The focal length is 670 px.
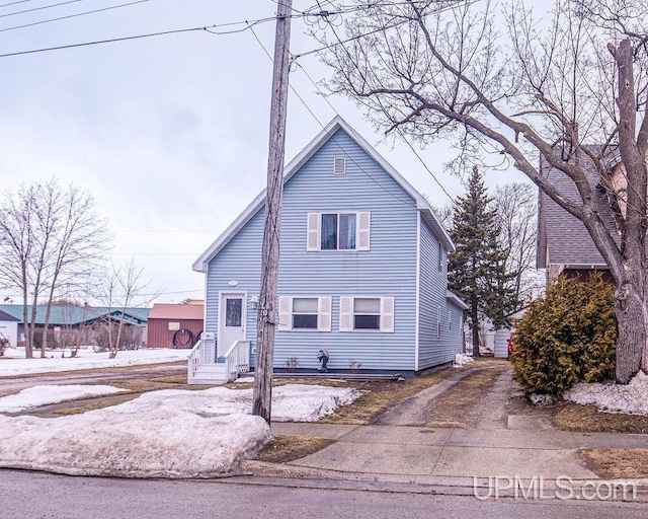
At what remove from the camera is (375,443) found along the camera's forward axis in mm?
9852

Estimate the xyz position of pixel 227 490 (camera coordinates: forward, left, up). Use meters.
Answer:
(7.39, 1.07, -2.55)

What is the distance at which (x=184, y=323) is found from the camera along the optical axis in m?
55.3

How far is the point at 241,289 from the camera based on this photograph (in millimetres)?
20875

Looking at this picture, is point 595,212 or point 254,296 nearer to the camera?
point 595,212

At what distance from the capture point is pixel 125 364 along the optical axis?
30141 mm

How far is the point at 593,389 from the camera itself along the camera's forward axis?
11883mm

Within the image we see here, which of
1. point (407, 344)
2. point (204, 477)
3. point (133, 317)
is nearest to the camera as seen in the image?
point (204, 477)

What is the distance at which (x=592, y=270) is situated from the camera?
56.8 feet

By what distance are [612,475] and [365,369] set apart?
12558mm

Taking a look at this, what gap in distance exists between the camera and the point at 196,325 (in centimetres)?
5525

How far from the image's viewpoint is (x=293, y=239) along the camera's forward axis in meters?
20.7

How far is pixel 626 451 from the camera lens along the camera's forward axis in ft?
28.1

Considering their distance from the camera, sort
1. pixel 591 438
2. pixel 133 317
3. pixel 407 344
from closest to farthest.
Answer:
1. pixel 591 438
2. pixel 407 344
3. pixel 133 317

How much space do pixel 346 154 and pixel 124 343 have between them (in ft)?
102

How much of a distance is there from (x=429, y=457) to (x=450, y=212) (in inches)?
1702

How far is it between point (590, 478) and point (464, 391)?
29.9 feet

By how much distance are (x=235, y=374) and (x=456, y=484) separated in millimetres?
12236

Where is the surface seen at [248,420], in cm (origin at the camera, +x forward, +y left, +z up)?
(935, 106, -225)

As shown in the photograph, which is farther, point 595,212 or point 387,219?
point 387,219

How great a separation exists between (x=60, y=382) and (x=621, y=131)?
1646 cm

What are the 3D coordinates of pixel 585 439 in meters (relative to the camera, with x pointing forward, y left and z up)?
(9.68, -3.80, -2.61)
